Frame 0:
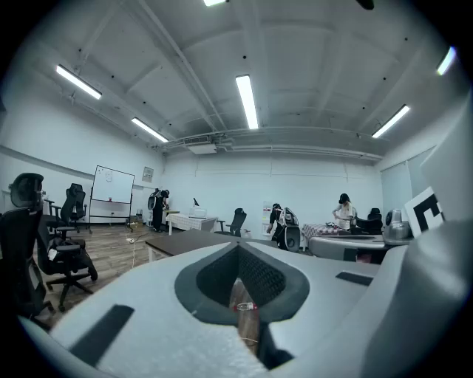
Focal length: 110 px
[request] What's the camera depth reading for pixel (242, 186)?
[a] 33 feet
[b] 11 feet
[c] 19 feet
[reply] b
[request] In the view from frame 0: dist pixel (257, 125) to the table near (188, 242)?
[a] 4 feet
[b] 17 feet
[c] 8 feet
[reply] c
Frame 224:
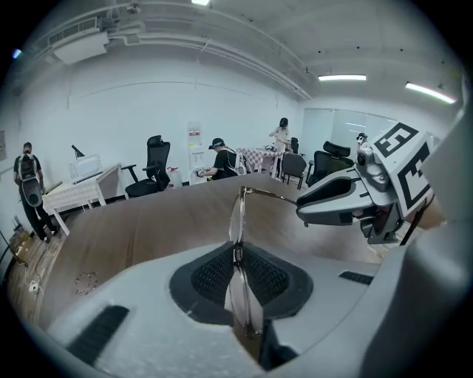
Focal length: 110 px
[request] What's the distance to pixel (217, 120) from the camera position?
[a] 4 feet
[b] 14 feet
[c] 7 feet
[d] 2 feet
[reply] c
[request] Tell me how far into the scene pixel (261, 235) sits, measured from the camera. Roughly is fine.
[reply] 1 foot
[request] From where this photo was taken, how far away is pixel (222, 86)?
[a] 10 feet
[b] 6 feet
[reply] b
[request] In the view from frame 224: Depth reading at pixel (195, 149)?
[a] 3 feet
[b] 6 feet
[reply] b
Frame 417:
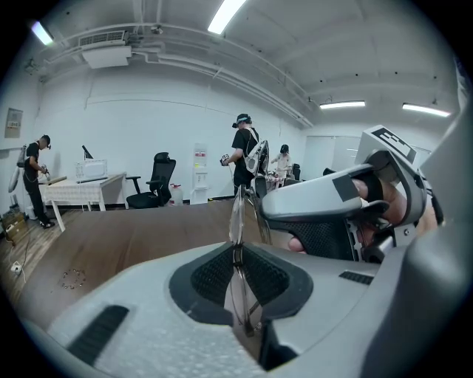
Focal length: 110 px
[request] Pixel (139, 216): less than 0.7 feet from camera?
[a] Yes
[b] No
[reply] b
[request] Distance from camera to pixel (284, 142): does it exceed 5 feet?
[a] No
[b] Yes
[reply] b
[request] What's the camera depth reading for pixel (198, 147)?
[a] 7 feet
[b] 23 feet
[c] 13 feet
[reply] a
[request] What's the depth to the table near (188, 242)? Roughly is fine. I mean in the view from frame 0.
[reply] 3 feet
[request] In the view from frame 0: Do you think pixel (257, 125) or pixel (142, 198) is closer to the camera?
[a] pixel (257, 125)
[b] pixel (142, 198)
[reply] a
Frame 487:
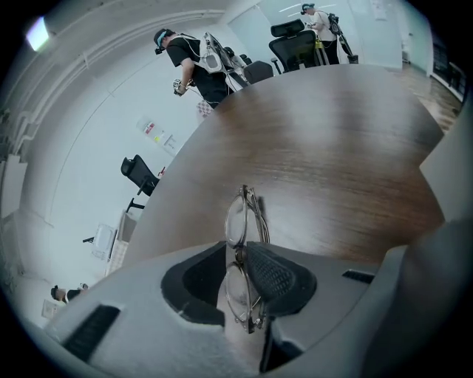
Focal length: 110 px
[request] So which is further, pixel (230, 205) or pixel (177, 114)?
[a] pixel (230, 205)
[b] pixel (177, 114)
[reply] b
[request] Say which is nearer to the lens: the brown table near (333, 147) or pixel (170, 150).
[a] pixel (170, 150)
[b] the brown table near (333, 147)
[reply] b
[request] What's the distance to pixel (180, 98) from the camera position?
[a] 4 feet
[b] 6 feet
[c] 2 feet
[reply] b
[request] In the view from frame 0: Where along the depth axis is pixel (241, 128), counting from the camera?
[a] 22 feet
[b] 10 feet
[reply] b
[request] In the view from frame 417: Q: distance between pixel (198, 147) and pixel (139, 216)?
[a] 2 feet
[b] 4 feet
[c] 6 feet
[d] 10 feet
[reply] c
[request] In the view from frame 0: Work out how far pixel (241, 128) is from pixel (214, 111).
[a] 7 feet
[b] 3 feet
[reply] b
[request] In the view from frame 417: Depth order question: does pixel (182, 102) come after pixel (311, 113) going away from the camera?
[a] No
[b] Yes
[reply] a
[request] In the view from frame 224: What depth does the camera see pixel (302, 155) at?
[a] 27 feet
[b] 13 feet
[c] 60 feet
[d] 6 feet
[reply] b
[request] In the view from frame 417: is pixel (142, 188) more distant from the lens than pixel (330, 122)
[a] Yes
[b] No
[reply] b
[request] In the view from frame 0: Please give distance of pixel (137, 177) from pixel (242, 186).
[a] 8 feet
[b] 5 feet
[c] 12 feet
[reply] c
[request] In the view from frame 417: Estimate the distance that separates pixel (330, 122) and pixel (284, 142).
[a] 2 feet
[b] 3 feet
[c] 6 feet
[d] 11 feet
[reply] c
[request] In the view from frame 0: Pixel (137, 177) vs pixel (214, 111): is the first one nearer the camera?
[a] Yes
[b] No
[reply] b
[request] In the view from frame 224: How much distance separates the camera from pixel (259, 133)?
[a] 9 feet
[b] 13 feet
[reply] a
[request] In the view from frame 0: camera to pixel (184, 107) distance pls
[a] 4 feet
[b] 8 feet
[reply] b
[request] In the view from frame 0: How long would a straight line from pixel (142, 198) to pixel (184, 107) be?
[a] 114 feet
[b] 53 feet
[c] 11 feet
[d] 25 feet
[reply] c
